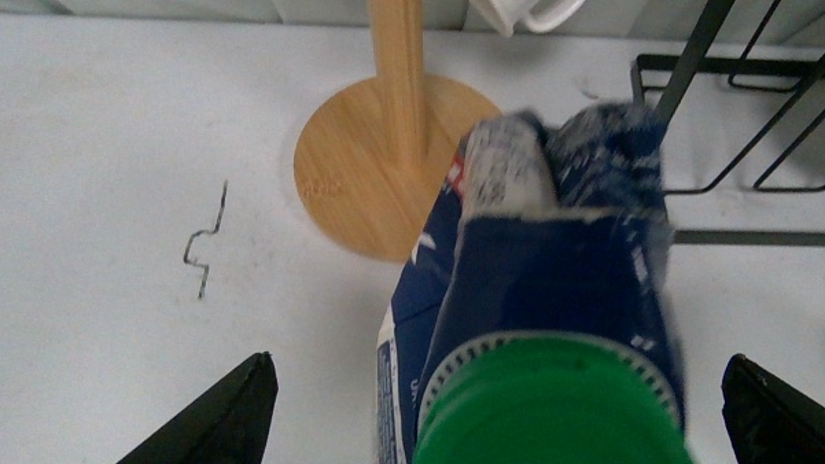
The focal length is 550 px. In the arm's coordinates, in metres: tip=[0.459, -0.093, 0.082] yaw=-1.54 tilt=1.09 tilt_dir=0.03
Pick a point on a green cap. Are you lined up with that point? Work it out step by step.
Green cap: at (556, 461)
Going straight down, the gripper lands at: (487, 358)
Gap right in the image: about 0.001 m
Gap up in the image: about -0.026 m
Image right, in the arm's axes = (cos(yaw), sin(yaw)) = (cos(-1.54), sin(-1.54)) = (0.031, -1.000)
Image up, in the arm's axes = (-sin(yaw), cos(yaw)) = (1.000, 0.031)
Move = gap right * image right + gap up * image up = 0.001 * (0.031, -1.000) + (-0.026) * (1.000, 0.031) = (-0.026, -0.002) m
Target = tip + move = (0.459, -0.093) + (-0.026, -0.002) = (0.433, -0.095) m
Distance to move = sqrt((-0.026)^2 + (-0.002)^2) = 0.026 m
Lined up (within 0.02 m)? 0.026 >= 0.02, so no
